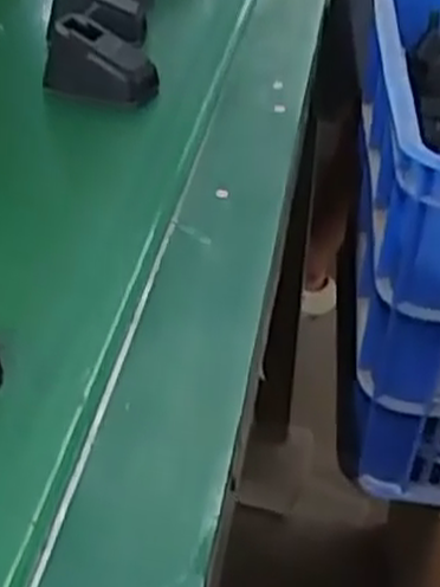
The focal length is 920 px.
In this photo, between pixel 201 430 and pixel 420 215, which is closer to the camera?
pixel 201 430

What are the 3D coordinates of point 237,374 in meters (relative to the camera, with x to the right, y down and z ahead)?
(0.007, 0.032, 0.367)

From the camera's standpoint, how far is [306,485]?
1.263 m

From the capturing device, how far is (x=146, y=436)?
13.14 inches

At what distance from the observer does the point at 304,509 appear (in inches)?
48.58

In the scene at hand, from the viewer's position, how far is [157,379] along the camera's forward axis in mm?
359

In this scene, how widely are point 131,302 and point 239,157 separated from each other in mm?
139

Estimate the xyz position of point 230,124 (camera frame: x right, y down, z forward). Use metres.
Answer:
(0.005, -0.096, 0.538)

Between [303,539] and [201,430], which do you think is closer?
[201,430]

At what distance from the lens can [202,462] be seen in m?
0.325

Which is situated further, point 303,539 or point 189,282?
point 303,539

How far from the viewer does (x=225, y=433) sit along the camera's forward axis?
34.0 cm

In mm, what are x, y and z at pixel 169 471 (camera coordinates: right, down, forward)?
(-18, 63, 320)

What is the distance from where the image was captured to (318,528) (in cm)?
122.8

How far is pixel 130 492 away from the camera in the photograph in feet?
1.022

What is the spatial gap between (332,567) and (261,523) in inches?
4.40

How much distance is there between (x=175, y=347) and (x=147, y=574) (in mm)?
114

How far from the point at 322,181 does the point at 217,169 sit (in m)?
0.946

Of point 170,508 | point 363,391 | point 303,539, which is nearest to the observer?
point 170,508

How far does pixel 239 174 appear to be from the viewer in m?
0.496

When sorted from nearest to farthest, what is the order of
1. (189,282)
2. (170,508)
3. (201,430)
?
1. (170,508)
2. (201,430)
3. (189,282)

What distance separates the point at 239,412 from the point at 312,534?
92.5 cm

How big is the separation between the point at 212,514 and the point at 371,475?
1.520 ft
